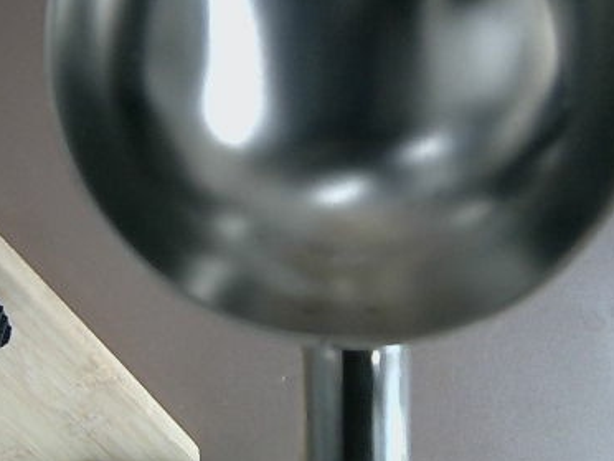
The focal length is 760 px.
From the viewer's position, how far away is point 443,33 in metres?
0.121

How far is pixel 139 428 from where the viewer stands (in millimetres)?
399

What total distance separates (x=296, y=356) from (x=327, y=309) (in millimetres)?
306

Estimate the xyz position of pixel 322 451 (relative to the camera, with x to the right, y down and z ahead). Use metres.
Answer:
(0.002, 0.029, 0.102)

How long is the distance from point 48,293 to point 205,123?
0.902ft

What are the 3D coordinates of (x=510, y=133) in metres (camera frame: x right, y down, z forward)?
(0.033, -0.016, 0.125)

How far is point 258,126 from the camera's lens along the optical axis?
0.393ft

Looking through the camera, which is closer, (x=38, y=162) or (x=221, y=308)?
(x=221, y=308)

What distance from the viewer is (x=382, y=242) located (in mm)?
120

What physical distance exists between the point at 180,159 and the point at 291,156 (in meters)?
0.018

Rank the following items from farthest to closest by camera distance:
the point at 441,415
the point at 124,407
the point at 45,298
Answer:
the point at 441,415
the point at 124,407
the point at 45,298

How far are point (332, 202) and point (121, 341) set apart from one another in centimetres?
29.3

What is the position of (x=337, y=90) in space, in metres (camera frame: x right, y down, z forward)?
(0.005, -0.022, 0.119)

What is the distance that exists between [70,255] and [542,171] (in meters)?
0.282

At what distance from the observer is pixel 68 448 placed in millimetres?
390

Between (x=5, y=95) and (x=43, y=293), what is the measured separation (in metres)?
0.098

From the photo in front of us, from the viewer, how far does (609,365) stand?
0.456m

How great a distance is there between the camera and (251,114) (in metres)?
0.120

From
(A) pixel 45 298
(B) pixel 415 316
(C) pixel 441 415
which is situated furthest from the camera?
(C) pixel 441 415

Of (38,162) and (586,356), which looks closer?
(38,162)

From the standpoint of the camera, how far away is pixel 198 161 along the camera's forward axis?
122 mm

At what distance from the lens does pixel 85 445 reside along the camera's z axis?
39.1cm

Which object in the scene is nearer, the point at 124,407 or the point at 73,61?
the point at 73,61
